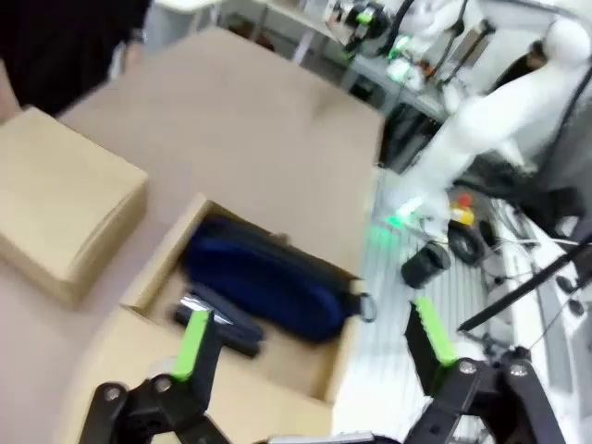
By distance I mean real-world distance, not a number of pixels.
What distance separates the spot at (330, 337) from the spot at (396, 210)? Answer: The distance separating the spot at (330, 337) and the spot at (396, 210) is roughly 58 centimetres.
What distance separates the spot at (569, 343) from the spot at (524, 343)? Answer: The distance separating the spot at (569, 343) and the spot at (524, 343) is roughly 27 centimetres.
What distance separates the spot at (169, 166) from the spot at (277, 368)? Answer: The distance separating the spot at (169, 166) and the spot at (277, 368) is roughly 36 centimetres.
